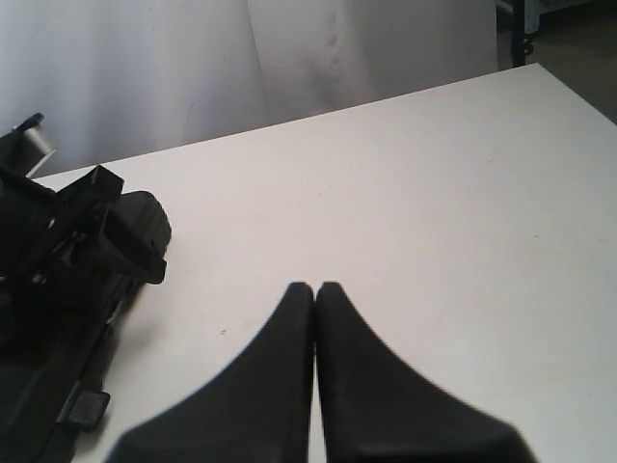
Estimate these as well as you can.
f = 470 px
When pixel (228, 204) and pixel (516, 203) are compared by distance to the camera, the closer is pixel (516, 203).
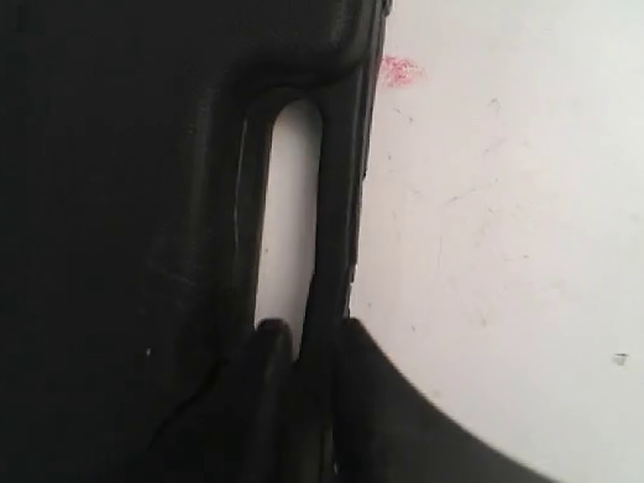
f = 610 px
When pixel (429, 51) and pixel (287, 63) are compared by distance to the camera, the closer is pixel (287, 63).
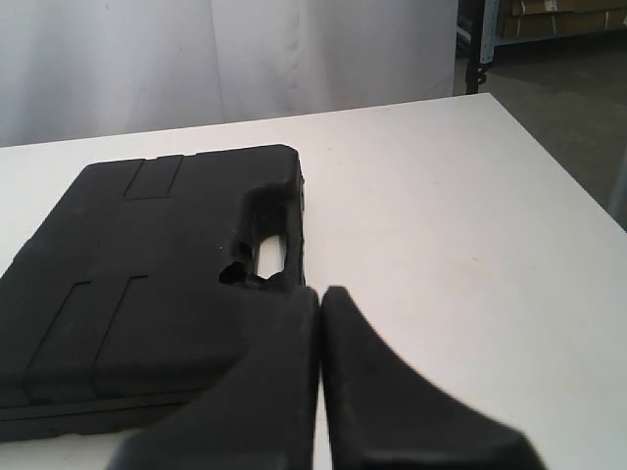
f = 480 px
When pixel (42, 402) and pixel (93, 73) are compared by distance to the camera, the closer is pixel (42, 402).
